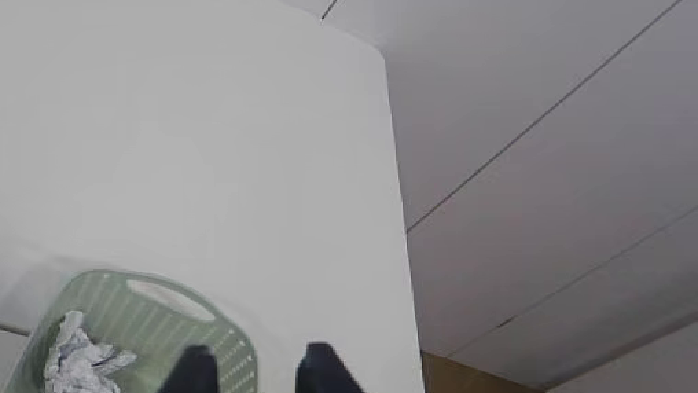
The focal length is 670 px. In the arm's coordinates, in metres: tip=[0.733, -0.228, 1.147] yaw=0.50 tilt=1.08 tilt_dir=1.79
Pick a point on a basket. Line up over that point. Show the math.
Basket: at (232, 374)
Going straight down, the gripper lands: below the image
Error right in the image ≈ 0.152 m
Error up in the image ≈ 0.131 m
Image right, in the arm's axes = (cos(yaw), sin(yaw)) = (cos(0.50), sin(0.50)) = (0.878, 0.479)
Image up, in the arm's axes = (-sin(yaw), cos(yaw)) = (-0.479, 0.878)
Move = error right · image right + error up · image up = 0.152 · (0.878, 0.479) + 0.131 · (-0.479, 0.878) = (0.071, 0.188) m
Target = tip + move = (0.733, -0.228) + (0.071, 0.188) = (0.804, -0.040) m
Length of the move = √(0.071² + 0.188²) = 0.201 m
Lined up already (within 0.02 m)? 0.201 ≥ 0.02, so no
